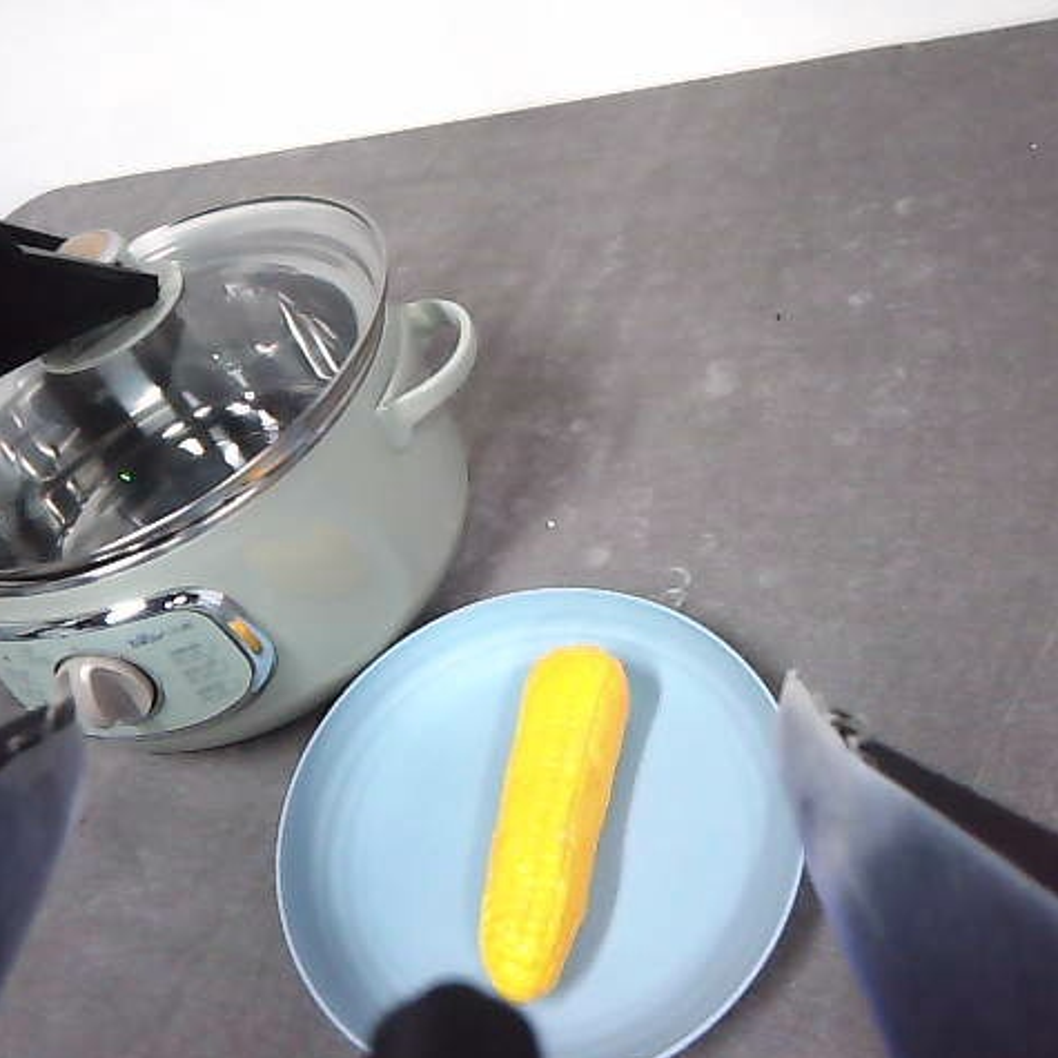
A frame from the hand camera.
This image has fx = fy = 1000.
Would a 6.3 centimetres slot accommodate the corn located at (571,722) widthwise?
Yes.
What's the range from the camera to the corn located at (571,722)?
About 37.3 centimetres.
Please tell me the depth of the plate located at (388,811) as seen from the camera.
About 41.3 centimetres.
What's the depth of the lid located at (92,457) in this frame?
About 53.3 centimetres.
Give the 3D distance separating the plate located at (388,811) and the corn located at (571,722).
About 9.2 centimetres.
